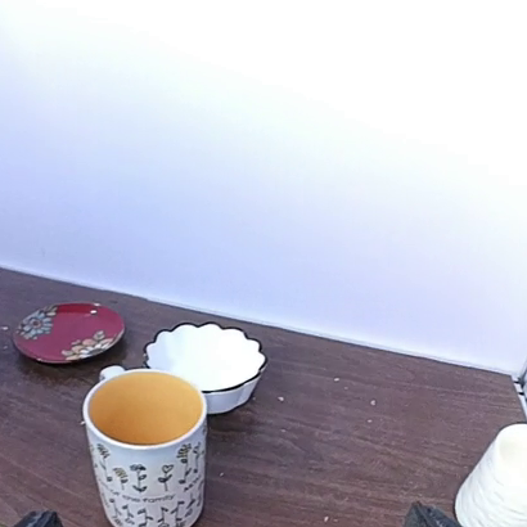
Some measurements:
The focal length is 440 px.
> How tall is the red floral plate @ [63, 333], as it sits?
It stands 1.7 centimeters high.
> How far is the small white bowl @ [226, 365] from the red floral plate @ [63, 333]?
Straight line: 23.6 centimeters.
